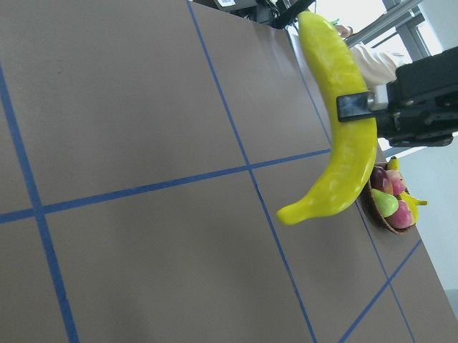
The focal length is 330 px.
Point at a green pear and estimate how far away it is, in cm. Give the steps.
Position in the image: (387, 203)
Edges: (376, 204), (393, 196)
Size in the image = √((393 − 376)² + (204 − 196)²) = 19 px
Real size ≈ 5.2 cm
Depth = focal length × real size / size in the image = 330 × 5.2 / 19 = 90.3 cm
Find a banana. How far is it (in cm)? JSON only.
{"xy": [336, 71], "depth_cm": 29.0}
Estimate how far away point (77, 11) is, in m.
0.52
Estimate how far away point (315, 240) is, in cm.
74.2
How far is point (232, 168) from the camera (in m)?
0.64
